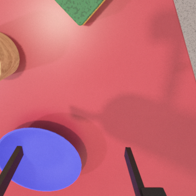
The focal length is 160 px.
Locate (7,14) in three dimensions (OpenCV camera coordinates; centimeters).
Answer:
(-10.9, -10.1, 18.6)

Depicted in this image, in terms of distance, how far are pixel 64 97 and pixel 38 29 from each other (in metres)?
0.097

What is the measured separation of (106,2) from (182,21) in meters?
1.088

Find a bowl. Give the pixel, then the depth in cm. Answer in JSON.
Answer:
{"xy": [40, 158], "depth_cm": 28.2}

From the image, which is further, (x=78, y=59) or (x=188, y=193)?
(x=188, y=193)

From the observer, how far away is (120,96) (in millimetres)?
233

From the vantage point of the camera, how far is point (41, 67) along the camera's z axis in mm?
214

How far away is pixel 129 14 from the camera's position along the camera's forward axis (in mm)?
187

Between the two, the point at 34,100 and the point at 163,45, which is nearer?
the point at 163,45

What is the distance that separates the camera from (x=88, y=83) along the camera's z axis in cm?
22.4

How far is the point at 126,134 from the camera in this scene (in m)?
0.262

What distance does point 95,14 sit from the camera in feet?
0.613

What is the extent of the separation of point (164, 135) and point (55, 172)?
20.3 centimetres

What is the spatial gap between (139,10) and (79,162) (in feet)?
0.755

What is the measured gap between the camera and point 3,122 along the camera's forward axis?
0.830ft

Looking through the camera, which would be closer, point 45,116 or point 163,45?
point 163,45

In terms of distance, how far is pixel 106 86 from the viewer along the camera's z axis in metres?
0.226

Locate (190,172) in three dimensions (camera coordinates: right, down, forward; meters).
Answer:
(0.168, 0.137, 0.299)
